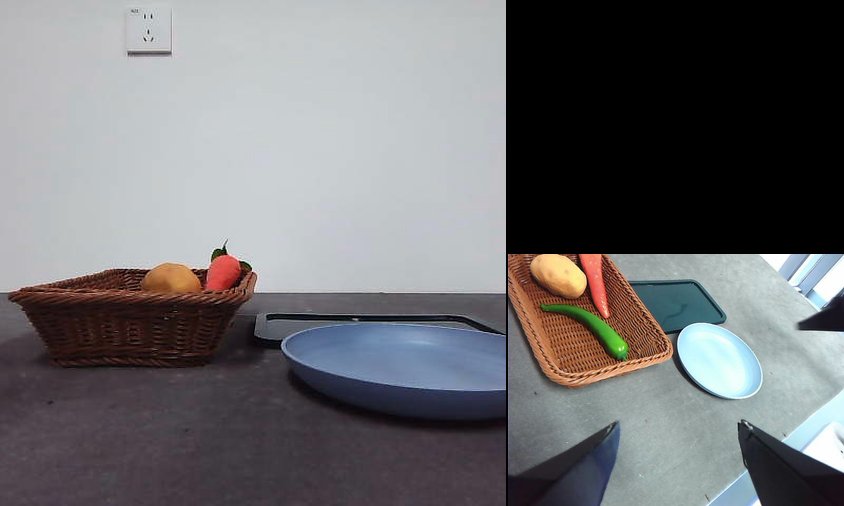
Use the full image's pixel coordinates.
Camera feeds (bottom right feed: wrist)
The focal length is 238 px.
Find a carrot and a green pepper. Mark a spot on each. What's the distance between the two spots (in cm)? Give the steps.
Carrot: pixel (594, 283), depth ≈ 43.1 cm
Green pepper: pixel (587, 324), depth ≈ 39.6 cm
Difference in the image plane ≈ 8.2 cm
Depth difference = 43.1 − 39.6 = 3.5 cm
Straight-line distance = √(difference in the image plane² + depth difference²) = √(8.2² + 3.5²) = 8.9 cm
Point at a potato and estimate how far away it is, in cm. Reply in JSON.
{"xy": [558, 275], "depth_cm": 38.5}
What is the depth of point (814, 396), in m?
0.588
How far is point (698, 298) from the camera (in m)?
0.629
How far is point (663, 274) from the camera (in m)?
0.634
